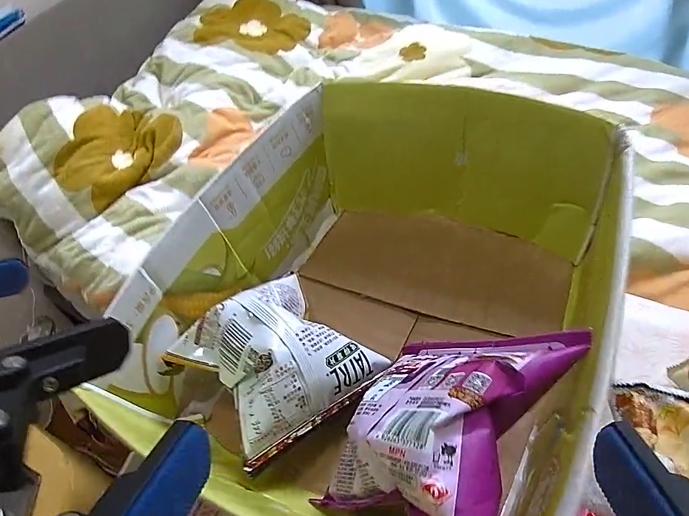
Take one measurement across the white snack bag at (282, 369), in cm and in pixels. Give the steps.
True size ~ 8.8 cm
Opposite edges: (229, 298), (320, 419)
Apparent size = sqrt((320 - 229)**2 + (419 - 298)**2) = 151 px
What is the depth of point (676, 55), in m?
1.033
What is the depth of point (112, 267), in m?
0.650
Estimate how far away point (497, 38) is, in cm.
93.6
